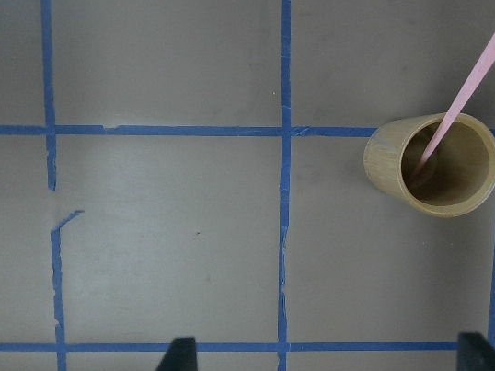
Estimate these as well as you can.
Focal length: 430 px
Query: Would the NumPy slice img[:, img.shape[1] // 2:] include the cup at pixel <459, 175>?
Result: yes
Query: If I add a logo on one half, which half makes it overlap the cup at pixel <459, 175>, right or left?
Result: right
